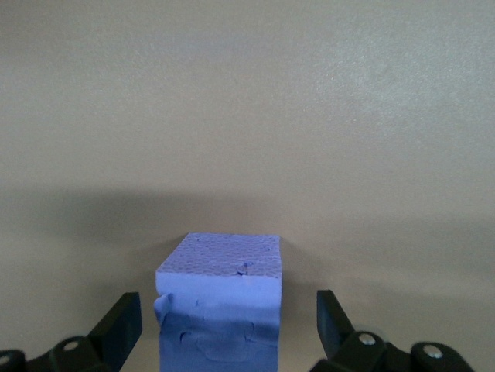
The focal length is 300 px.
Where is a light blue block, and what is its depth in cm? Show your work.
Location: (219, 283)
Opposite edges: (155, 302), (280, 302)
Size in pixels = 280 - 155 = 125 px
Physical size ≈ 5.3 cm
Depth = focal length * physical size / size in pixels = 300 * 5.3 / 125 = 12.7 cm
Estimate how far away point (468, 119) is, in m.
0.174
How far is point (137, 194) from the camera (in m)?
0.193
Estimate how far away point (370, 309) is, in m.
0.193
